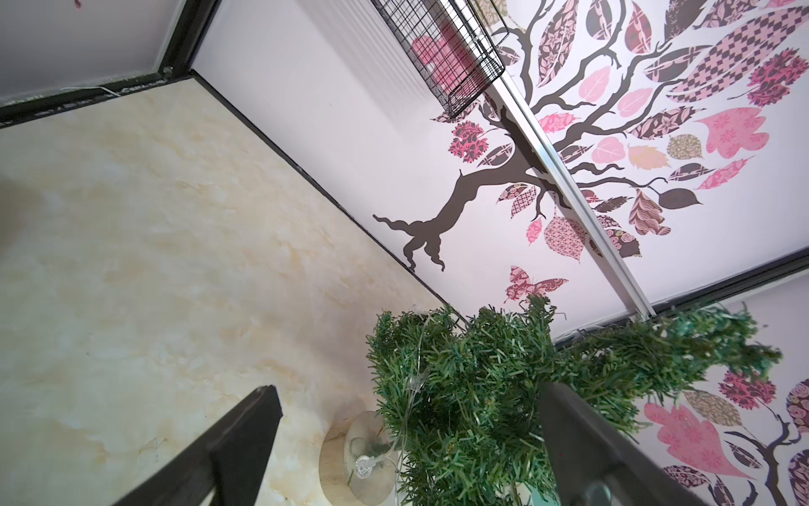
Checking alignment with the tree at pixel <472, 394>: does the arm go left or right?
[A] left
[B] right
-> B
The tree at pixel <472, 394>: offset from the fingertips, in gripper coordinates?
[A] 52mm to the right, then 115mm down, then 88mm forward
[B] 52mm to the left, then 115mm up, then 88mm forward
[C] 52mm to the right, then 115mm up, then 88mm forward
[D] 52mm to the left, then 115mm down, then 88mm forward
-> A
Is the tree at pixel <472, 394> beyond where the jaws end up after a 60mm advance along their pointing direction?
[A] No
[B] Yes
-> B
